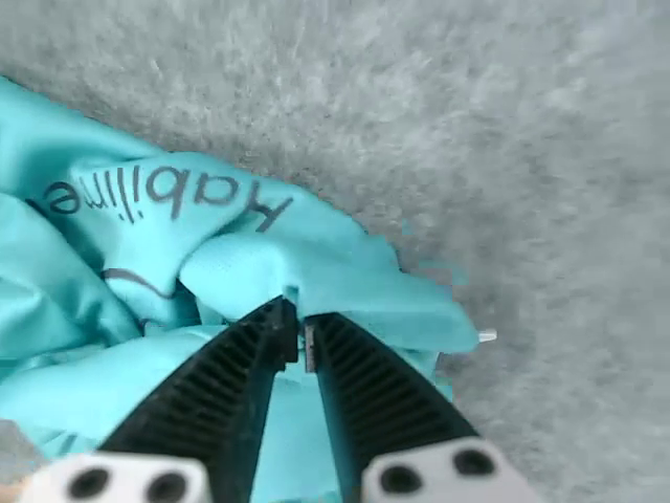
From where this photo was taken, how far away is pixel (348, 477)? Use cm. -> ~8.4 cm.
What's the depth to pixel (208, 84)? Use cm. -> ~15.5 cm.
How far does pixel (355, 27) lie from the point of view of this shot? Use cm. -> ~14.4 cm.
I need the actual distance from pixel (208, 84) to pixel (355, 27), not the on-screen one. Use cm. -> ~5.0 cm.
Which is nearest the camera out of pixel (321, 116) and pixel (453, 480)? -> Pixel (453, 480).
Find the depth of pixel (314, 80). Use cm. -> ~15.2 cm.
Please tell me the depth of pixel (519, 20) as seen from the camera. Use cm. -> ~14.1 cm.
